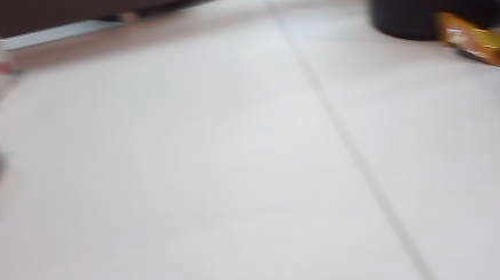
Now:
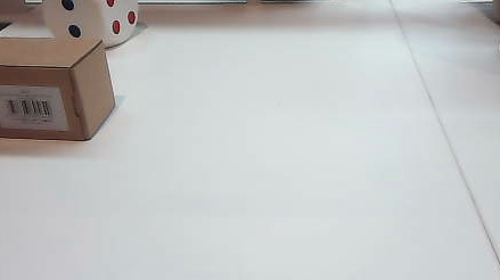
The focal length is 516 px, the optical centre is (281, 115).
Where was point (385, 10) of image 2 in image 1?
[261, 3]
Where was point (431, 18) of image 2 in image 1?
[303, 1]
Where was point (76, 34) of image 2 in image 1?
out of view
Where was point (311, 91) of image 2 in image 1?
[202, 100]
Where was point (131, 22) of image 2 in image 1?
[4, 73]
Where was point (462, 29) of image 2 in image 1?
[334, 5]
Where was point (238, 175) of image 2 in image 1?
[143, 203]
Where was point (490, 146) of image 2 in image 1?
[372, 112]
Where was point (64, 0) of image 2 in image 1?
out of view
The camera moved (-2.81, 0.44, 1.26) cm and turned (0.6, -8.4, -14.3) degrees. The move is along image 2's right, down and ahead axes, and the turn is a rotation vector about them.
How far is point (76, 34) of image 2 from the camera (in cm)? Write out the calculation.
In image 1: out of view, so can't triangulate
Depth: about 60.9 cm
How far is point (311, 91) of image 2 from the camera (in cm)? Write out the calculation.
In image 1: (202, 100)
Lens distortion: small
With the camera's turn undone = (202, 100) rotated by (-0.6, 8.4, 14.3) degrees = (283, 96)
Parallax in x = 283 - 311 = -28 px
Pixels from centre = 283 - 281 = 2 px
Depth = (focal length * move right - pixels from centre * move ahead) / parallax = (516 * (-2.81) - 2 * 1.26) / (-28) = (-1449.96 - 2.52) / (-28) = -1452.48 / (-28) = 51.9 cm
